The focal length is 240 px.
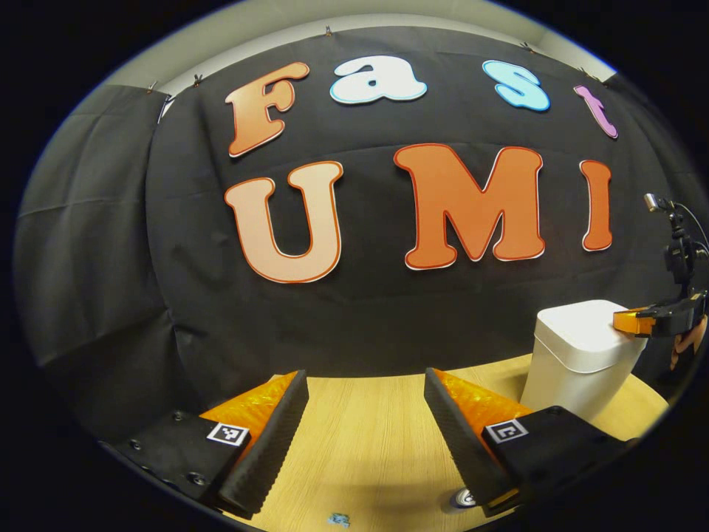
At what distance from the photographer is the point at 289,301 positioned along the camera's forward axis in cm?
57.6

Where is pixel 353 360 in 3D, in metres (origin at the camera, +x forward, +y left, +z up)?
(0.592, 0.005, -0.288)

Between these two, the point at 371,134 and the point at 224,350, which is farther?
the point at 224,350

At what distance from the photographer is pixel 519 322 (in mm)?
464

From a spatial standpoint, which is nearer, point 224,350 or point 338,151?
point 338,151

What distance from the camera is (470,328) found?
20.18 inches

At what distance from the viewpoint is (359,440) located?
14.62 inches

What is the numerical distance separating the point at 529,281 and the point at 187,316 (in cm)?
94.6

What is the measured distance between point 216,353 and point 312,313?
399 millimetres

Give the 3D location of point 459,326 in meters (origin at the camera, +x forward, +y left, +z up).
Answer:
(0.518, -0.256, -0.168)

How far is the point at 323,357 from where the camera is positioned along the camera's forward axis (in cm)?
60.5

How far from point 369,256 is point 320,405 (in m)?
0.452

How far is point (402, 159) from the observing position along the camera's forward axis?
1.434ft

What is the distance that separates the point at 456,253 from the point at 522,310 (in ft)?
0.790

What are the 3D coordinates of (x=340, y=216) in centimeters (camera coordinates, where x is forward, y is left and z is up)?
(50.1, 3.0, 12.3)

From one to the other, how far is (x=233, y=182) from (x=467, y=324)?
737mm

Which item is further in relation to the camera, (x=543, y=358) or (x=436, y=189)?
(x=436, y=189)

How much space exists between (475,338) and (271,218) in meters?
0.611

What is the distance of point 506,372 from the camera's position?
45.1 cm

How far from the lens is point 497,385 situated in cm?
42.3

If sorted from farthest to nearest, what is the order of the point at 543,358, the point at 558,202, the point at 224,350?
1. the point at 224,350
2. the point at 558,202
3. the point at 543,358

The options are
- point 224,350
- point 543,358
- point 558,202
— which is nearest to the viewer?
point 543,358

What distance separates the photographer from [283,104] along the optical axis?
466 millimetres
